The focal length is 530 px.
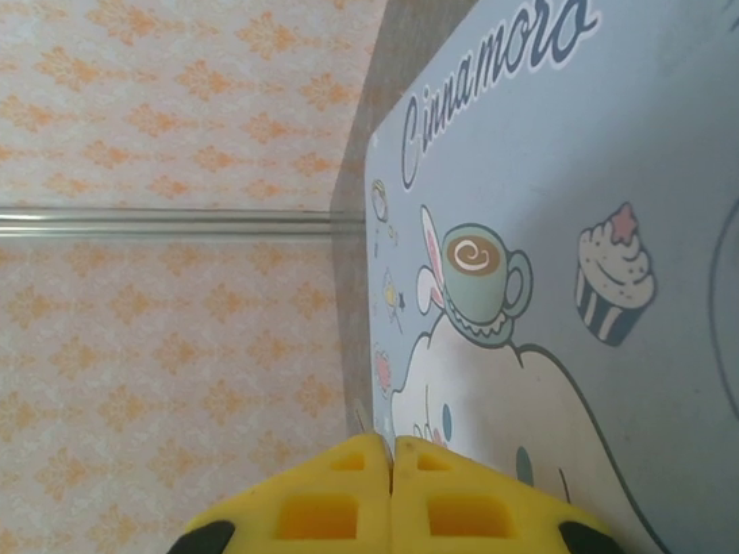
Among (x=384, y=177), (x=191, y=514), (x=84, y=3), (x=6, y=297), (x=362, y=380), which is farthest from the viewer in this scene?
(x=6, y=297)

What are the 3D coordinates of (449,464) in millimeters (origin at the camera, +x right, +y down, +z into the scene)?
(12, 28, 80)

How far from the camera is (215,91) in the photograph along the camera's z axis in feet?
1.829

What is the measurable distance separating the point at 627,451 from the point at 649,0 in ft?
0.180

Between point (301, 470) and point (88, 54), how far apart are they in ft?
1.786

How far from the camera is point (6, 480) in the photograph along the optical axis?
0.645 metres

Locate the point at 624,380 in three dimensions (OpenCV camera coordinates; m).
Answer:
(0.032, 0.013, 0.065)

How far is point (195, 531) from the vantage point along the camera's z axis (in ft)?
0.212

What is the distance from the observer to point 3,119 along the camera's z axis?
1.881 ft

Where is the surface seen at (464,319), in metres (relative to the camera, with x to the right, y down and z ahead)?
(0.019, 0.009, 0.106)

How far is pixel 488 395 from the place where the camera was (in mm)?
98

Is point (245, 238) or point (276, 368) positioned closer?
point (276, 368)

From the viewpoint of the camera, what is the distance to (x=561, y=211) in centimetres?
7.6

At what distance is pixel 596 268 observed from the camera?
0.228 ft

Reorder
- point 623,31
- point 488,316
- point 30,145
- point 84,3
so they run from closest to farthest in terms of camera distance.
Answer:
point 623,31 < point 488,316 < point 84,3 < point 30,145

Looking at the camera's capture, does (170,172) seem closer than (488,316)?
No

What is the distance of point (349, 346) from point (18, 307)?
447mm

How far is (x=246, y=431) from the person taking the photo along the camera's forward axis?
716 millimetres

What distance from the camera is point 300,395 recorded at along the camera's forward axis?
2.454 feet

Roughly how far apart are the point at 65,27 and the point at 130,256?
14.33 inches

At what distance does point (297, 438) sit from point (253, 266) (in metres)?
0.258

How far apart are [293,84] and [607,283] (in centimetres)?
54.0

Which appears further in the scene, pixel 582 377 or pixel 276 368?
pixel 276 368
